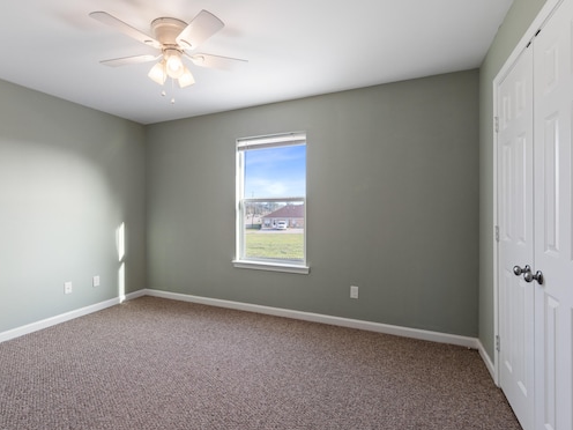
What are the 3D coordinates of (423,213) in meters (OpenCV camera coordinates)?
(1.31, -0.02, 3.23)

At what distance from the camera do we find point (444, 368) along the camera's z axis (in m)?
2.69

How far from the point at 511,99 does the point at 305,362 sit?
2.41 metres

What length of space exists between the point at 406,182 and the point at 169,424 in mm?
2807

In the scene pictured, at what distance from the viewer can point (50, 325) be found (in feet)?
11.1

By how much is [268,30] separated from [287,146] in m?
1.69

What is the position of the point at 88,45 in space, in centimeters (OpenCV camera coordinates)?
(-154, -131, 240)

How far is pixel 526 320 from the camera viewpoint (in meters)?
1.90

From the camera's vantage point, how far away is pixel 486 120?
274 cm

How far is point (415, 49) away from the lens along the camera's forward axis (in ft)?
8.62

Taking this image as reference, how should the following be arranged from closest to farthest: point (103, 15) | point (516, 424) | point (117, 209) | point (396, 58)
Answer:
point (103, 15) < point (516, 424) < point (396, 58) < point (117, 209)

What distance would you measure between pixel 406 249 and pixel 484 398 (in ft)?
4.48

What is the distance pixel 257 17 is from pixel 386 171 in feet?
6.31

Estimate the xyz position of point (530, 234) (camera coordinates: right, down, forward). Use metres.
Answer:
(1.30, 0.10, 1.82)

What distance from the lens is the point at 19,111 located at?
3.09m

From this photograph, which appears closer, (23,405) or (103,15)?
(103,15)

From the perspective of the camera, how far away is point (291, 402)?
85.6 inches

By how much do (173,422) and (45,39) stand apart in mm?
2809

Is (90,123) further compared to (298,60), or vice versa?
(90,123)

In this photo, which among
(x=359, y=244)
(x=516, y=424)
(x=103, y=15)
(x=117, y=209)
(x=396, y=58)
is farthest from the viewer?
(x=117, y=209)

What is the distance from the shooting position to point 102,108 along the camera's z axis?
386 centimetres

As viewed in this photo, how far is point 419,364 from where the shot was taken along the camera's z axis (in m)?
2.74

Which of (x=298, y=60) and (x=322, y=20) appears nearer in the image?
(x=322, y=20)
